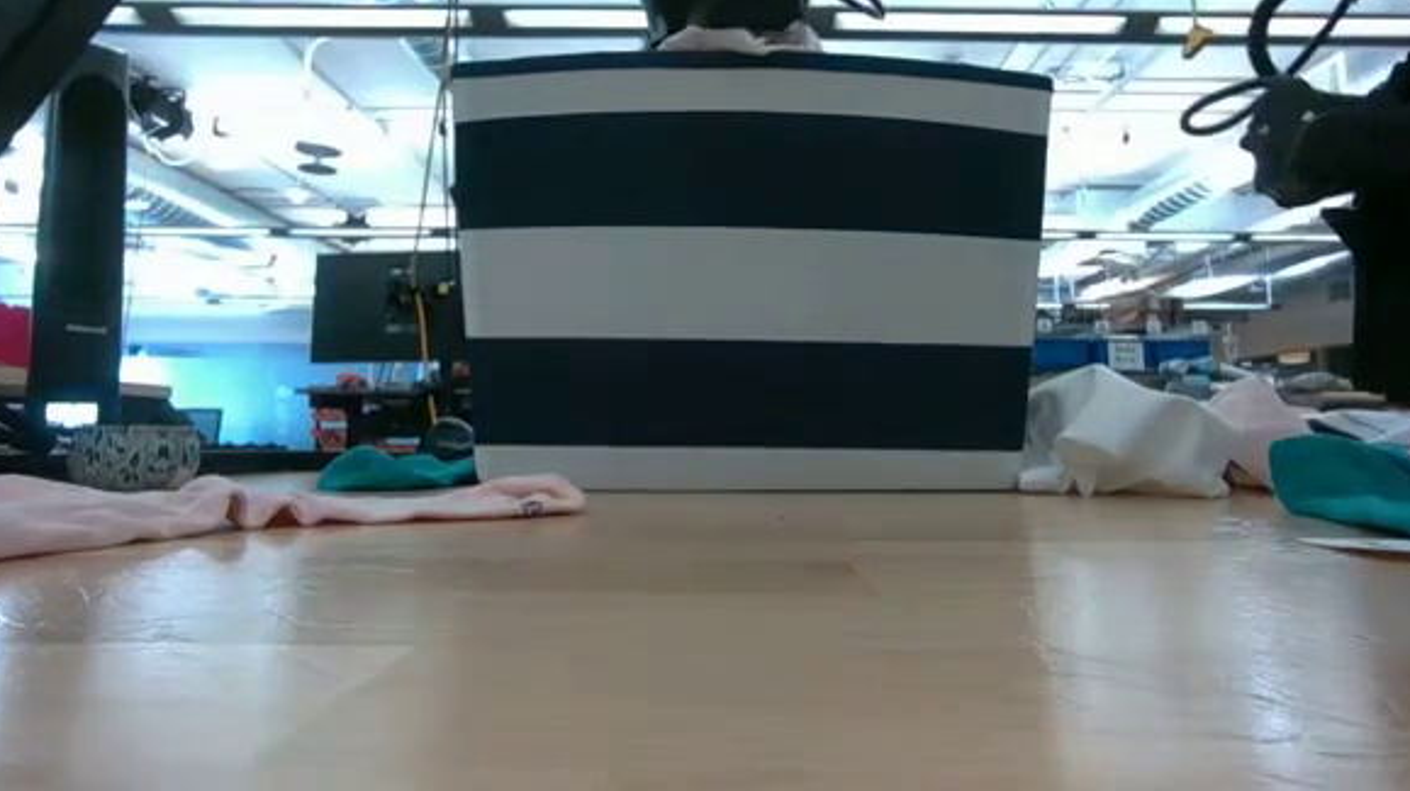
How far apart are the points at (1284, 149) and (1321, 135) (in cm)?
7.2
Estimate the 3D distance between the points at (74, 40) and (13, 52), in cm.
3.7
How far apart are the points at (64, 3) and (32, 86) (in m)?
0.05
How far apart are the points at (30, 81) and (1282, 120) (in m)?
0.62
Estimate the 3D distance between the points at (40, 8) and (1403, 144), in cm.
60.3
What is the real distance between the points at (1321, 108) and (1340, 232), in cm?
6.2
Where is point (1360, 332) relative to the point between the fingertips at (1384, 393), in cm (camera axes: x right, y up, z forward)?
-2.3, 2.7, -1.5
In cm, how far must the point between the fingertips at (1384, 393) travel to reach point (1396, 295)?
5.2
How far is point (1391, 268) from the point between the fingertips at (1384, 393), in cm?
6.0
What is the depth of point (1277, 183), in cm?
39.2
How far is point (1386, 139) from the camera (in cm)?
28.8
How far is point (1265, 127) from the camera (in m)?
0.38
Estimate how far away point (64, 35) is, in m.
0.42
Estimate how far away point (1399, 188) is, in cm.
31.3
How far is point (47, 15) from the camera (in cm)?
40.2
